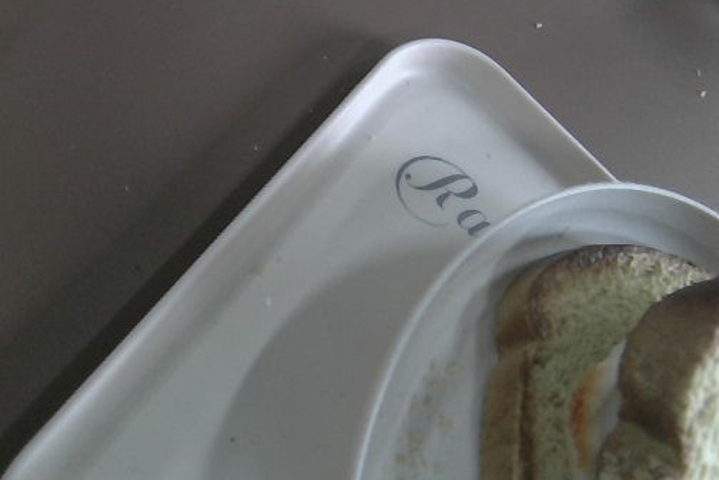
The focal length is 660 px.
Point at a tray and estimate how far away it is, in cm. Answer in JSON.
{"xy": [221, 425], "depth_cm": 17.7}
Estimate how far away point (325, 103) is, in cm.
22.2
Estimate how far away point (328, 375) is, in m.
0.192
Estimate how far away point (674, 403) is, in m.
0.136
